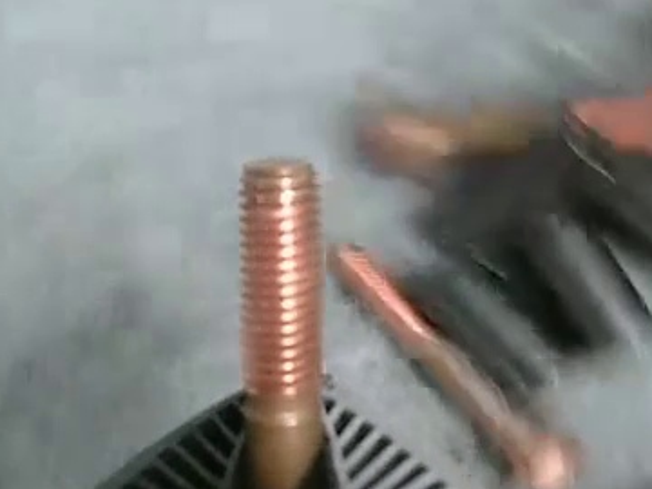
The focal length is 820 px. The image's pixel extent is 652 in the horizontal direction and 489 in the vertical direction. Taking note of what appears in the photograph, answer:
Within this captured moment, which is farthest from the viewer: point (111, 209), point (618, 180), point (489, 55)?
point (111, 209)

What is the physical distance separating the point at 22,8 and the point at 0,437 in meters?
0.12

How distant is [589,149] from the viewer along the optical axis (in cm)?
17.3

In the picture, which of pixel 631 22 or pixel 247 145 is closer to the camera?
pixel 631 22

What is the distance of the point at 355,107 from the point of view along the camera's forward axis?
0.667ft

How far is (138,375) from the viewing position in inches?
8.49

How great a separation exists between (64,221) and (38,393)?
1.89 inches

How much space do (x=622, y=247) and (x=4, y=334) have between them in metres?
0.16

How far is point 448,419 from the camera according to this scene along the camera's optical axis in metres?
0.19

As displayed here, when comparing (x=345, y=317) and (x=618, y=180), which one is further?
(x=345, y=317)

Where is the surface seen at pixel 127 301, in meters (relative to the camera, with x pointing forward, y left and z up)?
(0.217, 0.053, -0.015)

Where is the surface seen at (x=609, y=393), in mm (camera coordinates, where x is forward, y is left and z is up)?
(184, -64, -34)

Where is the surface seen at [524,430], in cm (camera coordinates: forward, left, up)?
(18.5, -4.5, -4.2)

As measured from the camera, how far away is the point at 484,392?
0.19 meters

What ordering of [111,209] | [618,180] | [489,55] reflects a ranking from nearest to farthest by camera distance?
[618,180], [489,55], [111,209]

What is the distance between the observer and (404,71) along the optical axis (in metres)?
0.20

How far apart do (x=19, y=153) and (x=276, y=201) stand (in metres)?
0.16

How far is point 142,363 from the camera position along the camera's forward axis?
0.22 meters

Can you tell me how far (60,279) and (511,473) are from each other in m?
0.13

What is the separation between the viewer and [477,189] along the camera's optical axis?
0.18m

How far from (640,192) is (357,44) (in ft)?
0.25

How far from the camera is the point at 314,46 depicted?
0.21 metres

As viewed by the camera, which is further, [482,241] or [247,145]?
[247,145]
